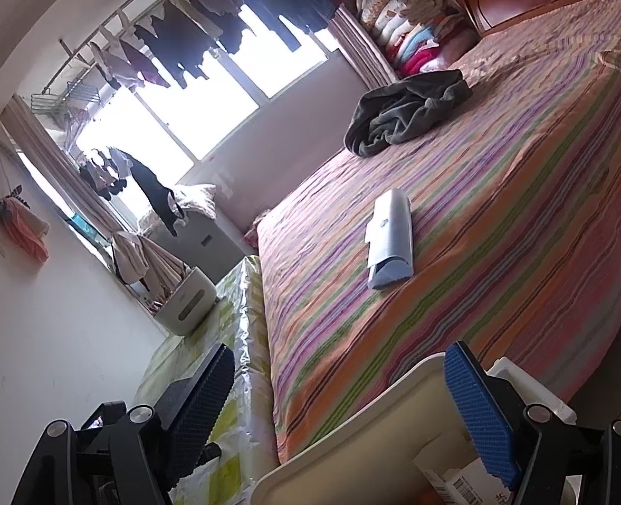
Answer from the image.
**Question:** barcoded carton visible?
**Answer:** Yep.

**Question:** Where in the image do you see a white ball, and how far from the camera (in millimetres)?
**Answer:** White ball not visible.

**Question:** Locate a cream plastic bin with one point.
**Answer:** (330, 501)

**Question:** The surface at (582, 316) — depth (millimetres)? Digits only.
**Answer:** 317

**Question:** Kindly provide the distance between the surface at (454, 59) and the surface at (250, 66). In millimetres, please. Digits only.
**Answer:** 1718

